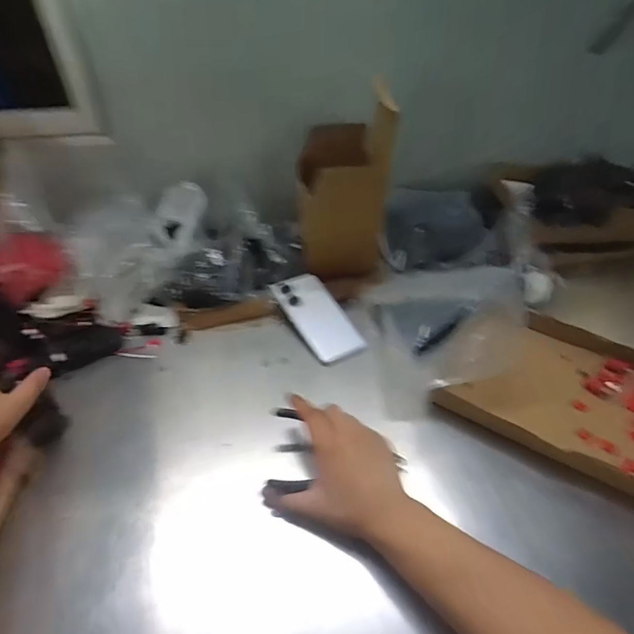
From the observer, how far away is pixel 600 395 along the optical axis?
52.7 cm

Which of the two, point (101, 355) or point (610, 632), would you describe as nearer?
point (610, 632)

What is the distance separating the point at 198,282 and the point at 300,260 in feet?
0.577

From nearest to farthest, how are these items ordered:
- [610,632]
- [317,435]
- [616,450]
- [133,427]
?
[610,632]
[317,435]
[616,450]
[133,427]

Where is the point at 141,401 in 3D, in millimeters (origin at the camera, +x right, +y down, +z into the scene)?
(-250, 120, 578)

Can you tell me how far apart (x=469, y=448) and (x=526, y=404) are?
0.105 meters

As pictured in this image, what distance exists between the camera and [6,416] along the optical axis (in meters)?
0.408

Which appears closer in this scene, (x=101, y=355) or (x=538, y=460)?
(x=538, y=460)

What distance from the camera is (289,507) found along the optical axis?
1.321ft

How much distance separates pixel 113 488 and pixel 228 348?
0.236 m

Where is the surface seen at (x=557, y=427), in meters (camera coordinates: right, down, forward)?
(0.287, 0.132, 0.484)

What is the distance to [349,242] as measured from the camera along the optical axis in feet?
2.532

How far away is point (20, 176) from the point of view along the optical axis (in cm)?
64.1

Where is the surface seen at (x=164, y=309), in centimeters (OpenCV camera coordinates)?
(-24.2, -1.3, 64.3)

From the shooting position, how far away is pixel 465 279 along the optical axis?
1.945 ft

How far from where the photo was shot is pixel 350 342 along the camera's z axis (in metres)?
0.589

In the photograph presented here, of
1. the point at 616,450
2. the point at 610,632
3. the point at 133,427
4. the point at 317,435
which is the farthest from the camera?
the point at 133,427

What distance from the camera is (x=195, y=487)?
1.813 feet

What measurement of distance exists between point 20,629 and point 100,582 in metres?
0.078

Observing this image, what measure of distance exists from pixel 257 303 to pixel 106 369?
0.235 meters

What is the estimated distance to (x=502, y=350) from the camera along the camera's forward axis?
0.532 meters

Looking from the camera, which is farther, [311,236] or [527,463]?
[311,236]

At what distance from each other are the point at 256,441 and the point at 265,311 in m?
0.196
